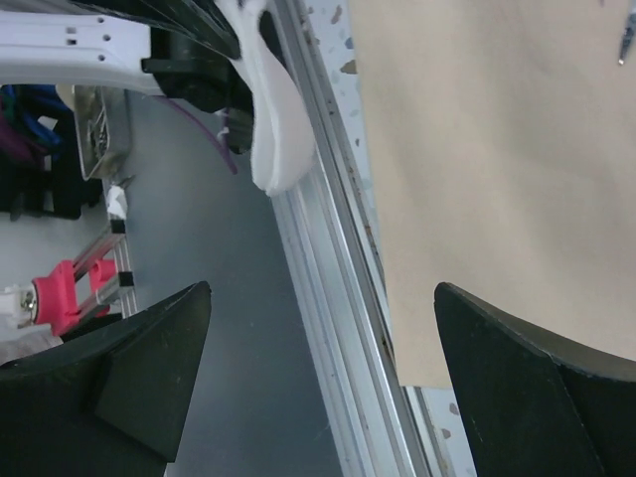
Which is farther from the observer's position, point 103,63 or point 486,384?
point 103,63

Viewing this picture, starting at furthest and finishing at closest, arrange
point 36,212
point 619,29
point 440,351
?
1. point 36,212
2. point 440,351
3. point 619,29

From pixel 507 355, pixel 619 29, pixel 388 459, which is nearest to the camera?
pixel 507 355

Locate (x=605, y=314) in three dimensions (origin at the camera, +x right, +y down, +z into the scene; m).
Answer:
(0.185, 0.046, 0.256)

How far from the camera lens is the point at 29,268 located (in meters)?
1.825

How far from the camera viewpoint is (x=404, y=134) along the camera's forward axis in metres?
0.355

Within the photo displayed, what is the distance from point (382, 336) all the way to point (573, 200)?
200 mm

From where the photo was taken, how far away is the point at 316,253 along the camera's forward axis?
43.0cm

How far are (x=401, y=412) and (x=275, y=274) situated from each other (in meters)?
0.209

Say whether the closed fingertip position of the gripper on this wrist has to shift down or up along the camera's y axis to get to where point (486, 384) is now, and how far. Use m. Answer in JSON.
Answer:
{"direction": "down", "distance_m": 0.019}

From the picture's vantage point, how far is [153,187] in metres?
0.688

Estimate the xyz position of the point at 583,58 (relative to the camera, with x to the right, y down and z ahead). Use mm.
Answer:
(176, -127, 263)

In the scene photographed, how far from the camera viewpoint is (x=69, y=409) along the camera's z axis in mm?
68

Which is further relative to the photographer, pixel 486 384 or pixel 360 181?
pixel 360 181

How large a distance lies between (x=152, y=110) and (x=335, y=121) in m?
0.436

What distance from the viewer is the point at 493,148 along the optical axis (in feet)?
0.994

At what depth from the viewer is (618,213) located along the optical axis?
251 mm

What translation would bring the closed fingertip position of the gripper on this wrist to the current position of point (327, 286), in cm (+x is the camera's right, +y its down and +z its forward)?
(0.3, 2.7, 27.2)

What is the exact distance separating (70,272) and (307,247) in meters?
0.749

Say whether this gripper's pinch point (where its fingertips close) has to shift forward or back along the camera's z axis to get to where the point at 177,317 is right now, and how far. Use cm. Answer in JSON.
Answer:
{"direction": "back", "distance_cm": 3.3}

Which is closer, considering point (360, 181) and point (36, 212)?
point (360, 181)

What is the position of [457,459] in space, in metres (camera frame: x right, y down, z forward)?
(0.111, 0.181, 0.327)

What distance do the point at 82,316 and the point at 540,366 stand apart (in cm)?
100.2

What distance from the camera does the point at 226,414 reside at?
0.538 metres

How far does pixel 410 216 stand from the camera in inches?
13.85

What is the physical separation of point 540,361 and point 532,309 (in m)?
0.236

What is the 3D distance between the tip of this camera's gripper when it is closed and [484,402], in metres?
0.068
